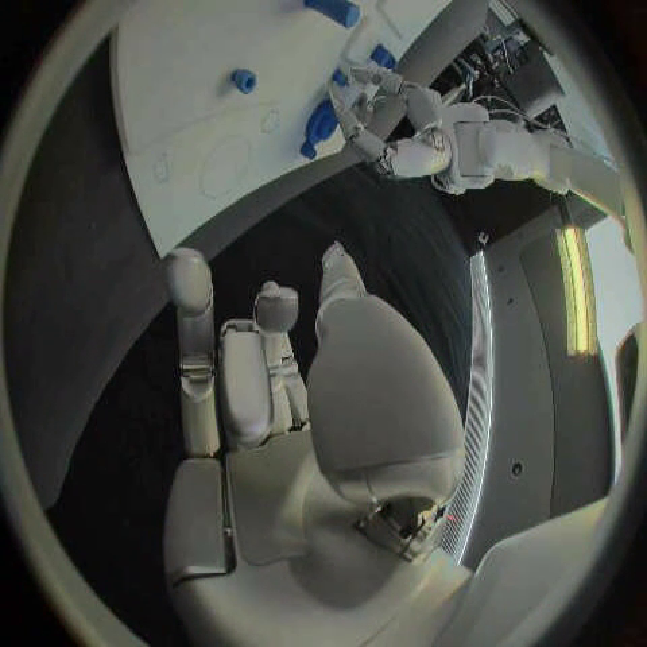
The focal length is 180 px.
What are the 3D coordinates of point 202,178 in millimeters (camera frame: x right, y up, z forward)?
(-110, 110, 130)

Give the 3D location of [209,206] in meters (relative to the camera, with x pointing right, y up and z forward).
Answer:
(-0.123, 0.105, 0.167)

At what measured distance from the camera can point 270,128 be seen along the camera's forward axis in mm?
149

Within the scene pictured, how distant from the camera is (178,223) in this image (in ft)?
0.462

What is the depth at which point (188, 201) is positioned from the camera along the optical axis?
133 mm

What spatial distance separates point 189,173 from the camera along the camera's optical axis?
0.112m

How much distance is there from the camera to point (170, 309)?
20.9 cm

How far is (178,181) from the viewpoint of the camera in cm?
10.8

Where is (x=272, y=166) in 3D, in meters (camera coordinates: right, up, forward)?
(-0.062, 0.172, 0.208)

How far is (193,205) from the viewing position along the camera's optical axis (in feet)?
0.472

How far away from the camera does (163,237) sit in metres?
0.134

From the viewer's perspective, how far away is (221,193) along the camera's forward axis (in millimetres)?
168
